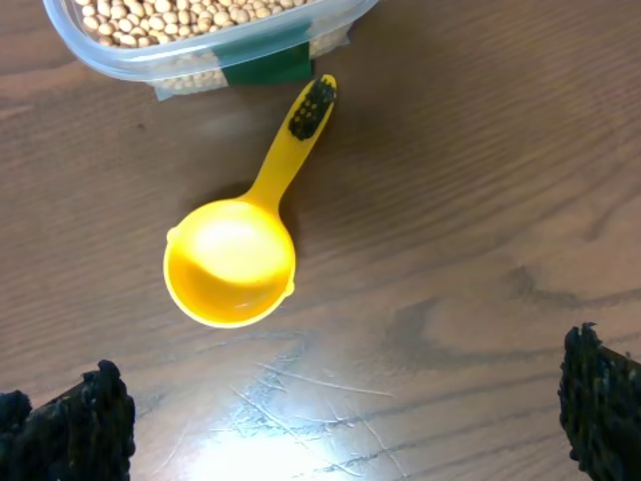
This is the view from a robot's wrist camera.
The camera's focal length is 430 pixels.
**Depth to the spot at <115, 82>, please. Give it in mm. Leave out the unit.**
259

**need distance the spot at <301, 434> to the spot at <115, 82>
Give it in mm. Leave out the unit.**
232

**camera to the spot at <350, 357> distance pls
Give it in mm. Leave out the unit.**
246

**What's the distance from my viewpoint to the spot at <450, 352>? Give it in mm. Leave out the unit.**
247

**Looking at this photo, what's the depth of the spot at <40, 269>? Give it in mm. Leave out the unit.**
248

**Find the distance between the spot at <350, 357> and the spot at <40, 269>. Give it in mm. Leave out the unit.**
183

